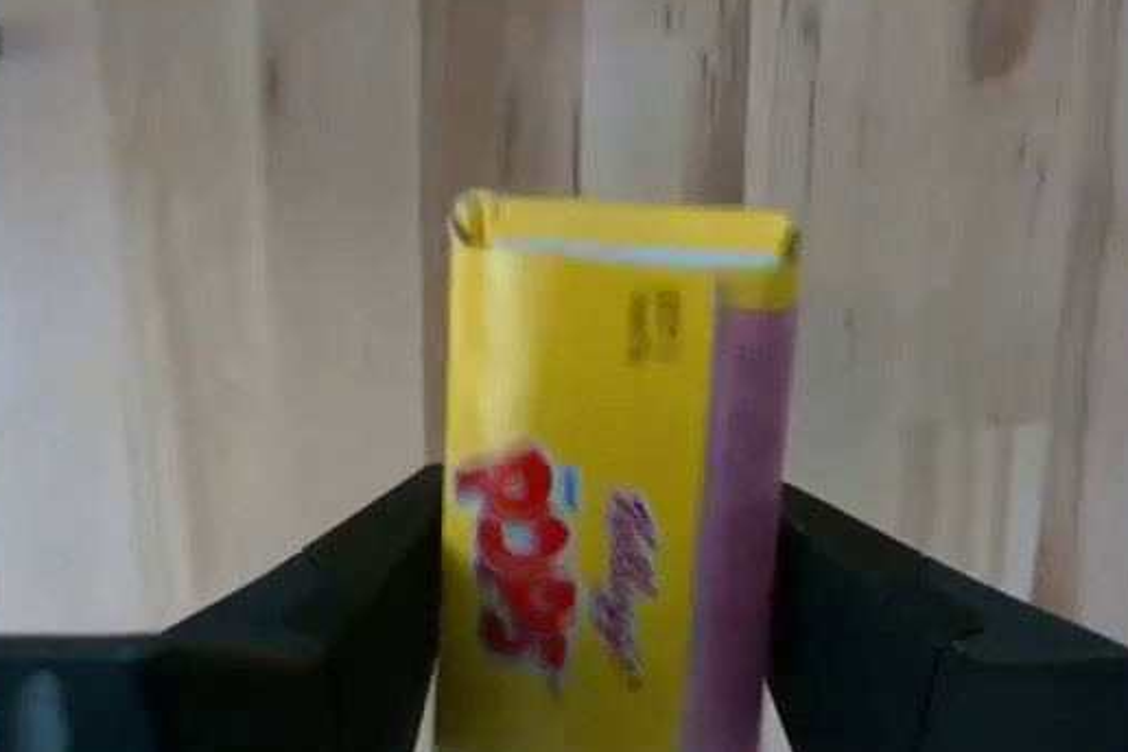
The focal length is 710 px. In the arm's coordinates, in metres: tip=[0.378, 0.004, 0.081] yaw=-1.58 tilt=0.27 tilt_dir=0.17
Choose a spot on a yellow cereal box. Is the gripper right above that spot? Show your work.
Yellow cereal box: pixel (624, 318)
Where the gripper would land: (599, 499)
Gap right in the picture: about 0.001 m
Gap up in the picture: about 0.028 m
Picture right, in the arm's axes = (cos(yaw), sin(yaw)) = (cos(-1.58), sin(-1.58)) = (-0.009, -1.000)
Picture up, in the arm's axes = (-sin(yaw), cos(yaw)) = (1.000, -0.009)
Move = gap right * picture right + gap up * picture up = 0.001 * (-0.009, -1.000) + 0.028 * (1.000, -0.009) = (0.028, -0.001) m
Target = tip + move = (0.378, 0.004) + (0.028, -0.001) = (0.406, 0.003) m
Distance to move = sqrt(0.028^2 + (-0.001)^2) = 0.028 m
Lined up (within 0.02 m)? 0.028 >= 0.02, so no
